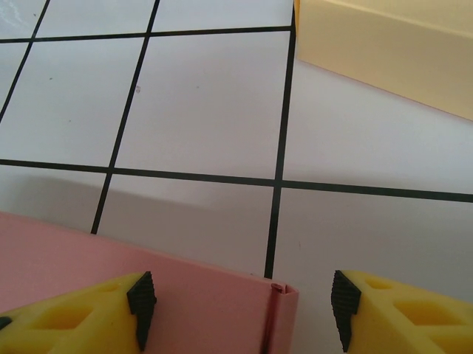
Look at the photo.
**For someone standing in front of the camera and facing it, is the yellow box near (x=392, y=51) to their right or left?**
Left

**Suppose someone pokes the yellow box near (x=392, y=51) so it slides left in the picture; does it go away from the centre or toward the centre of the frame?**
Toward the centre

